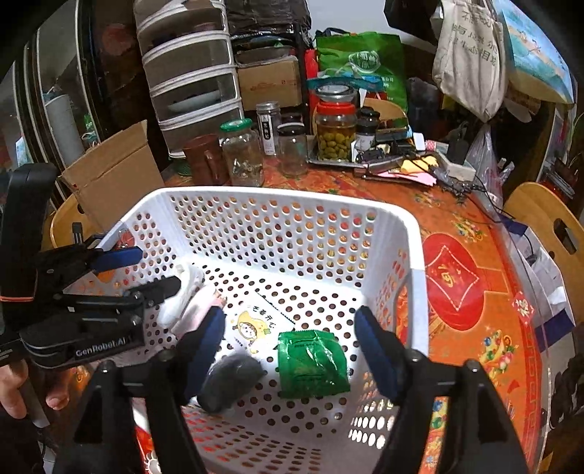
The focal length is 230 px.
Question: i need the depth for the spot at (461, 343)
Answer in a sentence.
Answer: It's about 0.192 meters away.

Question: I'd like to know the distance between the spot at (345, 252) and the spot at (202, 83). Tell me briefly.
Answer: Estimated: 0.511 meters.

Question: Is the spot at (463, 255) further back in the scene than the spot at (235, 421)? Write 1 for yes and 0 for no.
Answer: 1

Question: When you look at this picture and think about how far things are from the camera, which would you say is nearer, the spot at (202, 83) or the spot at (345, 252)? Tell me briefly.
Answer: The spot at (345, 252), I think.

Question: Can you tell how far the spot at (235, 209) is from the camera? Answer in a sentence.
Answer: Its depth is about 0.238 meters.

